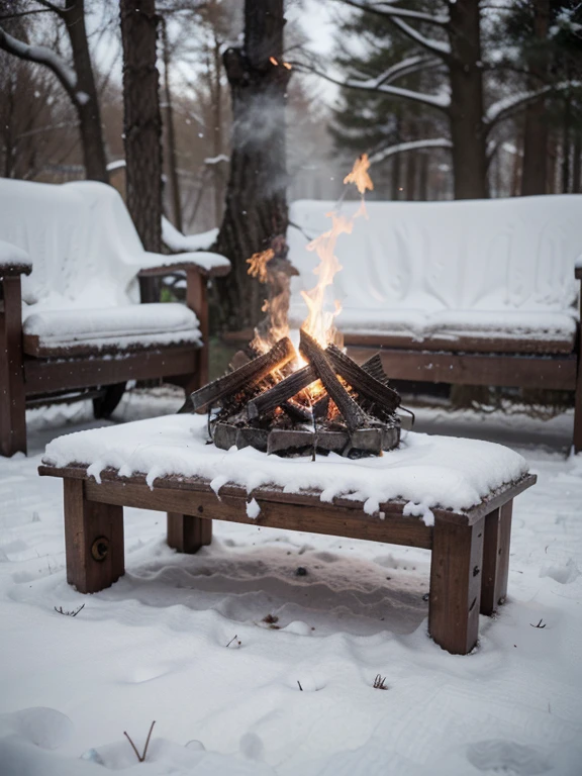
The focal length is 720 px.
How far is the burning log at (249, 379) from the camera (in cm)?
213.1
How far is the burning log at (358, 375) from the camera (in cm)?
210.0
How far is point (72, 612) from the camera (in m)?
1.78
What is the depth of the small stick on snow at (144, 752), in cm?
119.8
